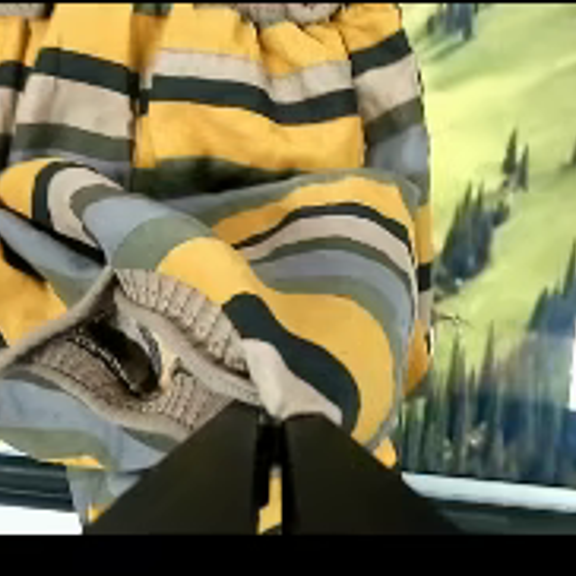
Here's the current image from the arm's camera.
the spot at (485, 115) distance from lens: 0.42 m
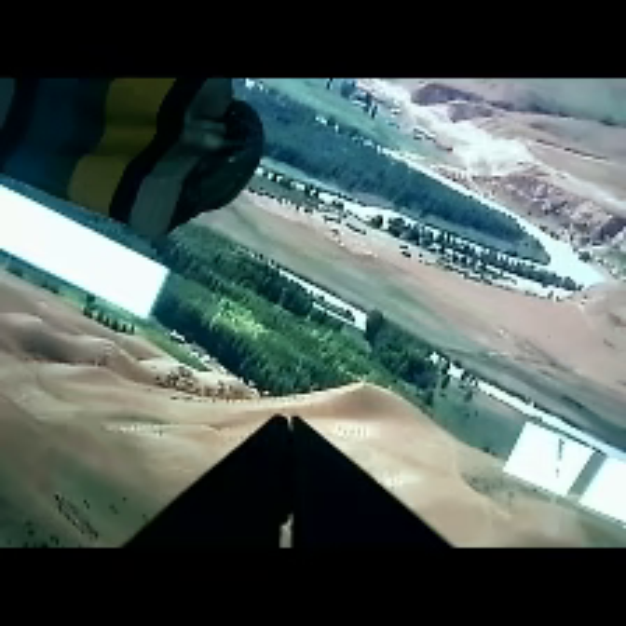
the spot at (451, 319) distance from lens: 0.40 m
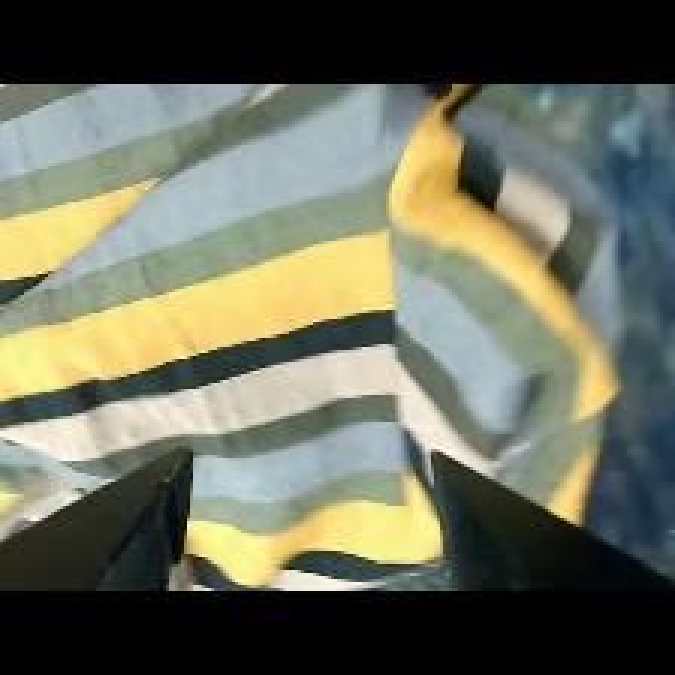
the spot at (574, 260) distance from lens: 0.26 m
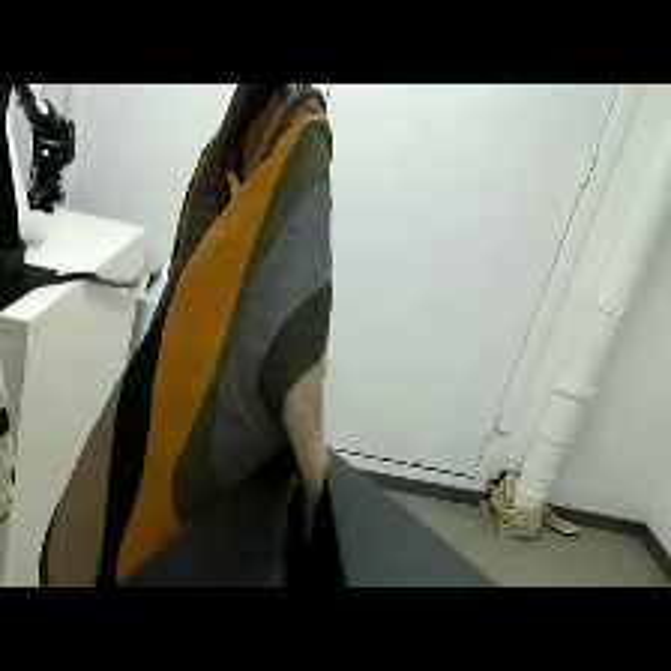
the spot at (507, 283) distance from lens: 2.96 m
